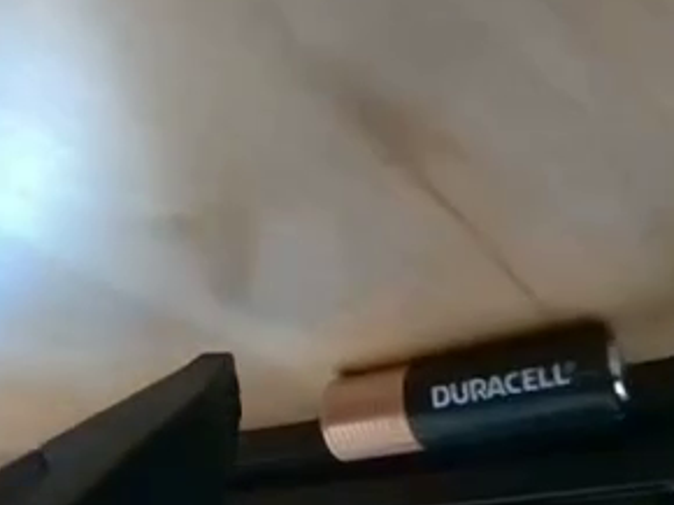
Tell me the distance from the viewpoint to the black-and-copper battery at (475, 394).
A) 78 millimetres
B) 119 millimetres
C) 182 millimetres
B) 119 millimetres
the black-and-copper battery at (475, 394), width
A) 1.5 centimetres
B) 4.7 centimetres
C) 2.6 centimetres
A) 1.5 centimetres
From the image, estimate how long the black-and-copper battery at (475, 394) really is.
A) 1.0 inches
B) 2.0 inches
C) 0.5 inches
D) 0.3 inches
B) 2.0 inches
